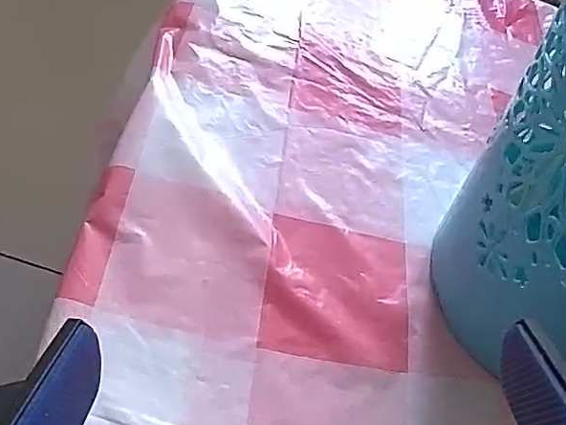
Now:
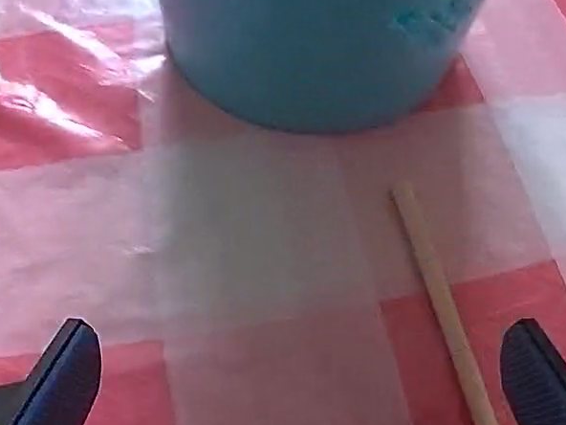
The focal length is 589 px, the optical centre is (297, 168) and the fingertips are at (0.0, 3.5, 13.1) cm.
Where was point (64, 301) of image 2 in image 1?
out of view
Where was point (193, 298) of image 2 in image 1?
out of view
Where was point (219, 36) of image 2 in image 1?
[508, 316]
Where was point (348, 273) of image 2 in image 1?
out of view
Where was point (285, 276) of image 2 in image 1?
out of view
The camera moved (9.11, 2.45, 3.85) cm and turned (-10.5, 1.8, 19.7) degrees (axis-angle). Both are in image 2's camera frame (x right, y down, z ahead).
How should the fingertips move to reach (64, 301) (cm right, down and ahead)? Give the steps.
Match in image 1: out of view, so can't triangulate
Estimated depth ≈ 13.7 cm
Right of the camera ≈ -5.8 cm
Down from the camera ≈ 3.3 cm
From the fingertips = (right, down, depth) - fingertips = (-5.8, 3.3, 13.7) - (0.0, 3.5, 13.1) = (-5.8, -0.2, 0.6) cm
Between the fingers? no
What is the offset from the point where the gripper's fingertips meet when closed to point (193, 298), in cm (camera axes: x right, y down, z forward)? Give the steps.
Match in image 1: out of view, so can't triangulate
Estimated depth ≈ 14.1 cm
Right of the camera = (x - centre x) × depth / focal length = (193 - 297) × 14.1 / 589 = -2.5 cm
Down from the camera = (y - centre y) × depth / focal length = (298 - 168) × 14.1 / 589 = 3.1 cm
From the fingertips = (right, down, depth) - fingertips = (-2.5, 3.1, 14.1) - (0.0, 3.5, 13.1) = (-2.5, -0.4, 1.0) cm
Between the fingers? maybe
